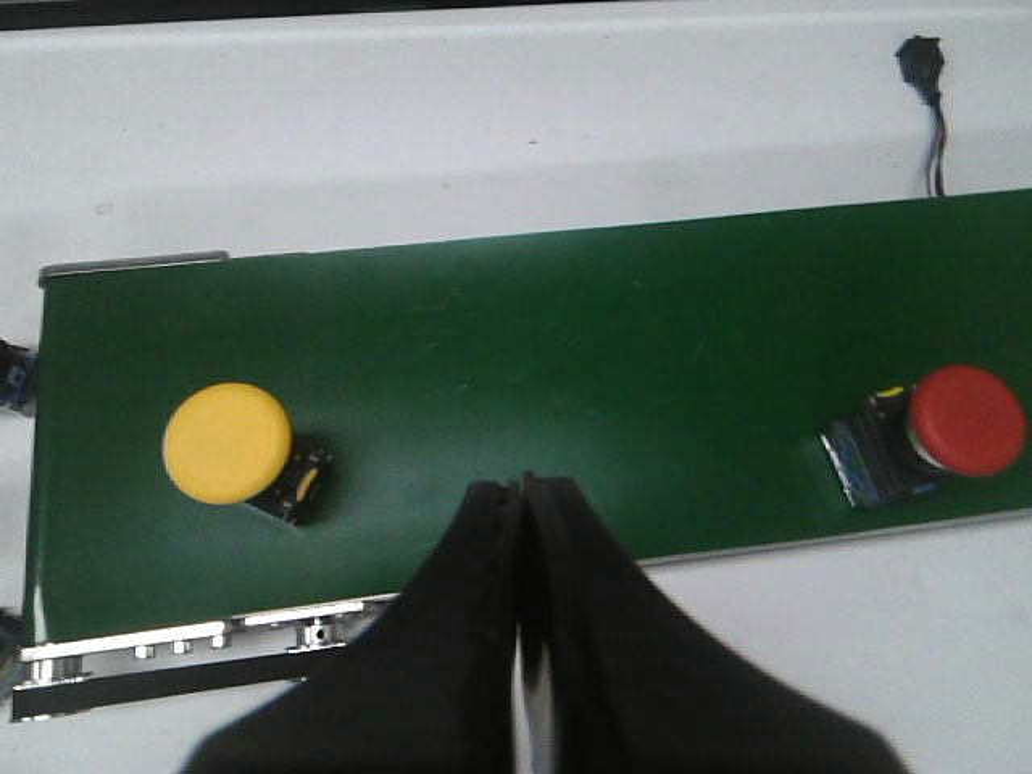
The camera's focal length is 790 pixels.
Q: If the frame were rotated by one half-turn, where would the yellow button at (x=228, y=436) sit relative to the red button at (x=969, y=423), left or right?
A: right
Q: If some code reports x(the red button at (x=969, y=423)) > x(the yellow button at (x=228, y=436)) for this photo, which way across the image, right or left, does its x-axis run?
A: right
